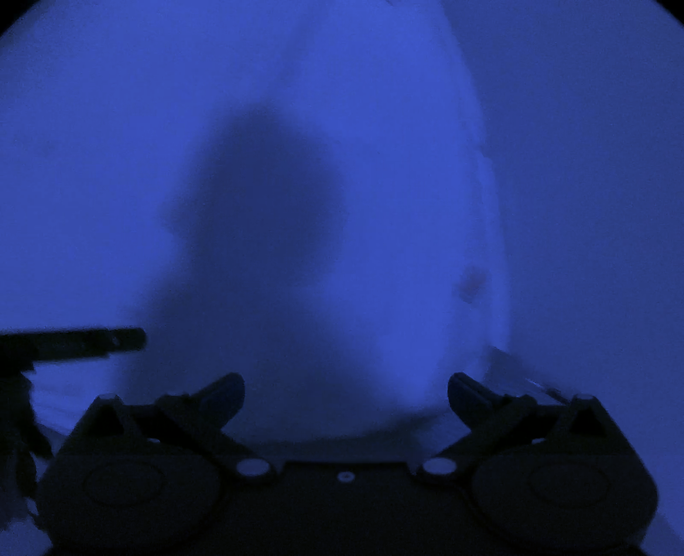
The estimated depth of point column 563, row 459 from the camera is 0.050 meters.
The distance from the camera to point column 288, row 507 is 0.047 meters.
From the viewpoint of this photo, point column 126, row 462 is 0.048 meters away.
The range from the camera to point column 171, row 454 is 0.055 meters.
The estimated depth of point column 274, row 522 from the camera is 0.043 meters.
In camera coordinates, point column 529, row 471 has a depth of 0.050 meters.
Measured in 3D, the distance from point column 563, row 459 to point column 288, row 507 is 0.057 meters.
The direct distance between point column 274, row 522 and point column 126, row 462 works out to 0.035 meters.
